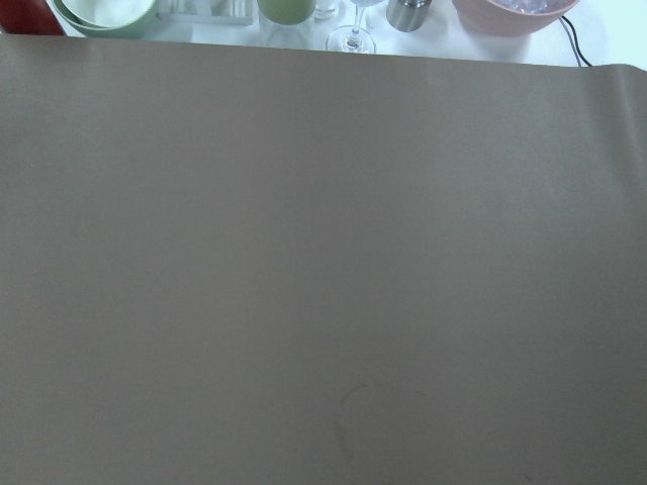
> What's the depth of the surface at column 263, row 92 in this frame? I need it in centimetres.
52.0 centimetres, roughly.
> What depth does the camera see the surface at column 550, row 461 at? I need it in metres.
It's about 0.443 metres away.
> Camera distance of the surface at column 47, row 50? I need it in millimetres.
Somewhere near 509 millimetres.
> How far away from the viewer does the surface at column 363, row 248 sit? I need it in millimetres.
482 millimetres, roughly.
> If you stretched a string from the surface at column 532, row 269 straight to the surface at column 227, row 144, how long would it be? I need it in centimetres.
approx 34.7 centimetres
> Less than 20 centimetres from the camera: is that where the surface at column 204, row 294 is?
no
